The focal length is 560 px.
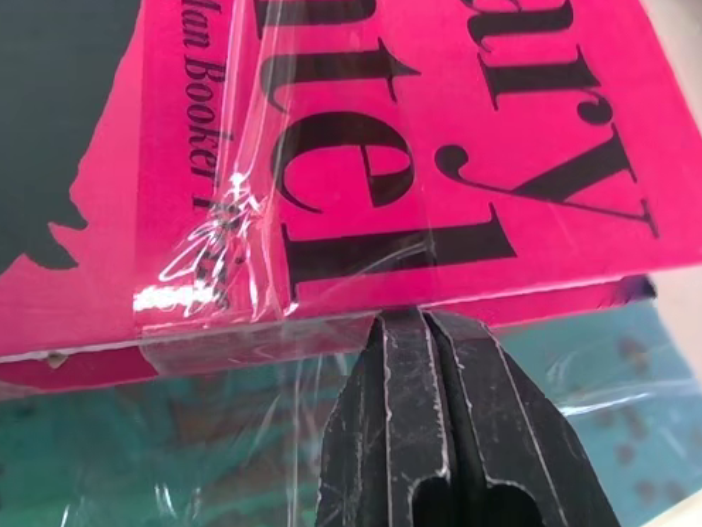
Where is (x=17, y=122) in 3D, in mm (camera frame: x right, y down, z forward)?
(-58, -25, 100)

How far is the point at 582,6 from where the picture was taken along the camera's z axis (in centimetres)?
12.7

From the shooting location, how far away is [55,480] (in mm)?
116

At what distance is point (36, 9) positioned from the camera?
10.8 cm

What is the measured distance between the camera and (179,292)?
0.096m

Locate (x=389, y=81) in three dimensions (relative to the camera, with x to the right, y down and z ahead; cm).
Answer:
(0.8, -3.7, 11.3)

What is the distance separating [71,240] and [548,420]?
79mm

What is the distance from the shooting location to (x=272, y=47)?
112 millimetres

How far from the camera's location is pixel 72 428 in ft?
0.396

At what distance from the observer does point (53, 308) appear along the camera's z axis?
0.091 meters

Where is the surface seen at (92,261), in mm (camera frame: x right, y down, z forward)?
(-43, 0, 95)

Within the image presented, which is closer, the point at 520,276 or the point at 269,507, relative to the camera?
the point at 520,276

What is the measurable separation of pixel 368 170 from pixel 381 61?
0.026 m

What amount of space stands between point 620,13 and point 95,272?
0.127 m

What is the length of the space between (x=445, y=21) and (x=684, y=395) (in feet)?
0.453

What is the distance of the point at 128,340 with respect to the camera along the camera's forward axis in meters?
0.092

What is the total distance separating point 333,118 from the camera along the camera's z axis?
109 millimetres

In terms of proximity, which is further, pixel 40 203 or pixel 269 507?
pixel 269 507

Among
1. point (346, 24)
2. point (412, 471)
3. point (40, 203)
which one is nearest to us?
point (412, 471)

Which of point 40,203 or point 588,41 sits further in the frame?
point 588,41

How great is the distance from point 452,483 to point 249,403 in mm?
83

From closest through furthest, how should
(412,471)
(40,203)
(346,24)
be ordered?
(412,471), (40,203), (346,24)
